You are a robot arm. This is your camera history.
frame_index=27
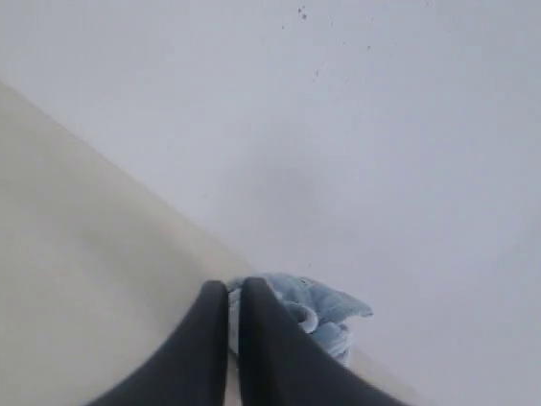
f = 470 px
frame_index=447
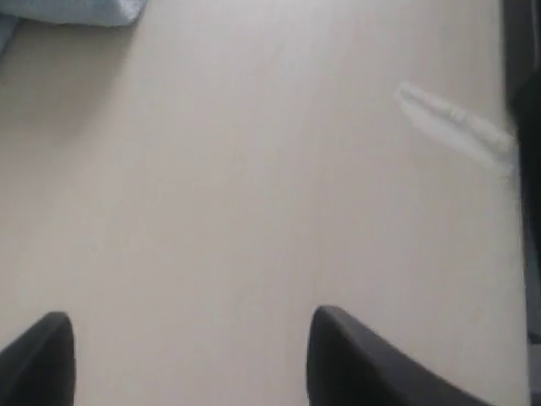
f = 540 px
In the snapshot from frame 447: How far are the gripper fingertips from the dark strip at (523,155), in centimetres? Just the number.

20.5

